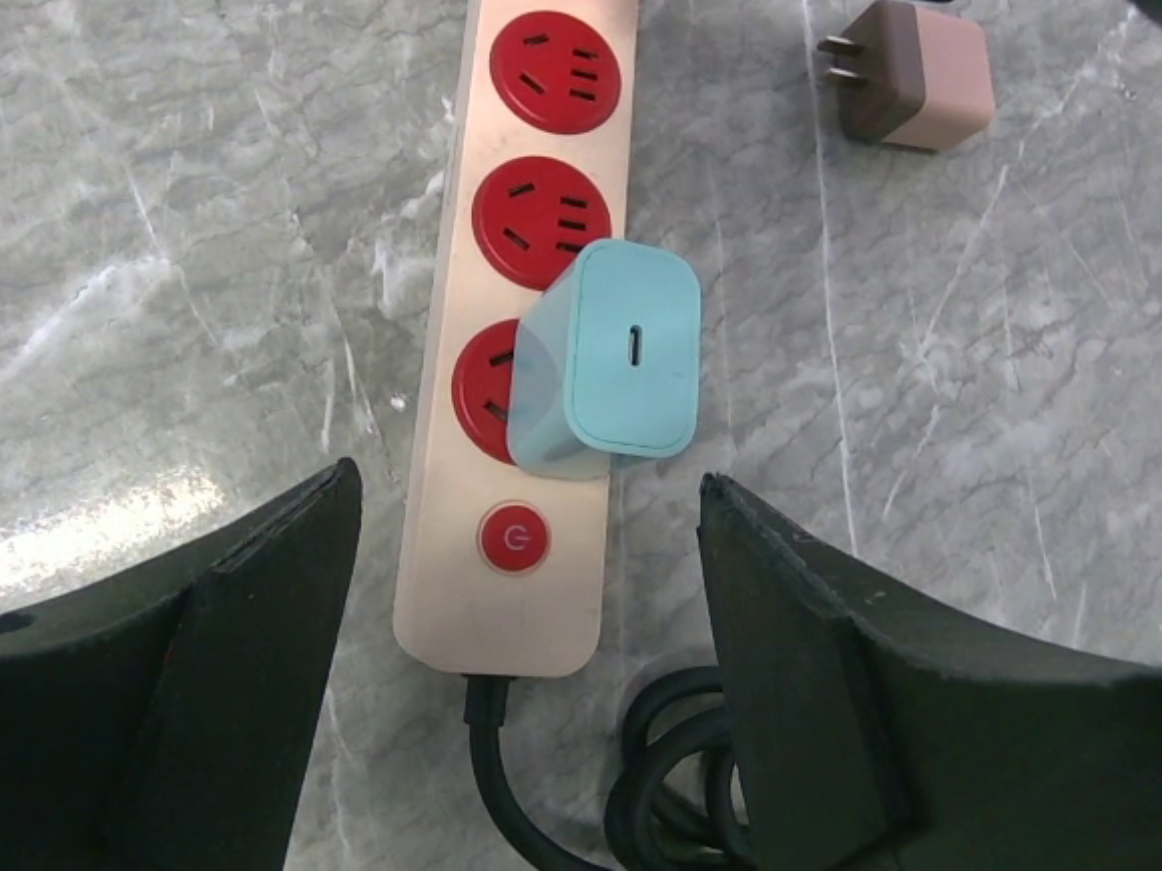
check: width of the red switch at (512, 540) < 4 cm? Yes
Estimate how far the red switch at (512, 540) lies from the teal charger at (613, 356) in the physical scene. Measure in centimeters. 5.7
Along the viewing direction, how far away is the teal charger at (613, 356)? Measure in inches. 5.9
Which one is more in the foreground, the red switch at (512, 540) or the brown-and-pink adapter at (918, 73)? red switch
